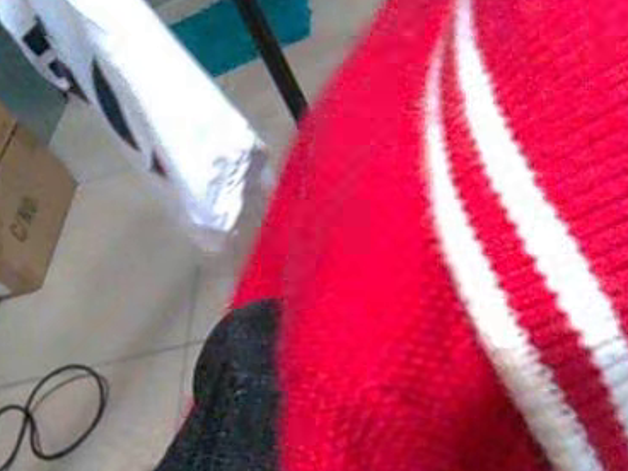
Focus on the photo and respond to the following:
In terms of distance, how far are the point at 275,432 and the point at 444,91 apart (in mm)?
32

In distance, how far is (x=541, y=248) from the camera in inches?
2.09

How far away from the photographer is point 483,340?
5.3 cm

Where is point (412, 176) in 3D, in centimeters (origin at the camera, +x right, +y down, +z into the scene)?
(0.8, -0.5, 5.9)

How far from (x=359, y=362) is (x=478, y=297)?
10 mm

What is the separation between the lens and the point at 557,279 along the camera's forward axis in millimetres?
53

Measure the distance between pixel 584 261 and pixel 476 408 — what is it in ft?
0.04

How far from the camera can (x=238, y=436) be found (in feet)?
0.20

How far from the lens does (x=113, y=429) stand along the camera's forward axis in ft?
3.33

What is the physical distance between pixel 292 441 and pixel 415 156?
0.084 ft

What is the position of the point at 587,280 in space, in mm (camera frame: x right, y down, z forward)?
(20, 3, 52)

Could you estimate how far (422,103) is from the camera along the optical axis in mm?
62

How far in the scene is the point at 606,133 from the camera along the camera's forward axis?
5.3 cm

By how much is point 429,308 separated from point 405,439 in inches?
0.40

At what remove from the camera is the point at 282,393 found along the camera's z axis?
0.195 ft

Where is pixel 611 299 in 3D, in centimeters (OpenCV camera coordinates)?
(2.2, 0.5, 5.2)

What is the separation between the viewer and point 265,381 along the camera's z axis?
0.06 m
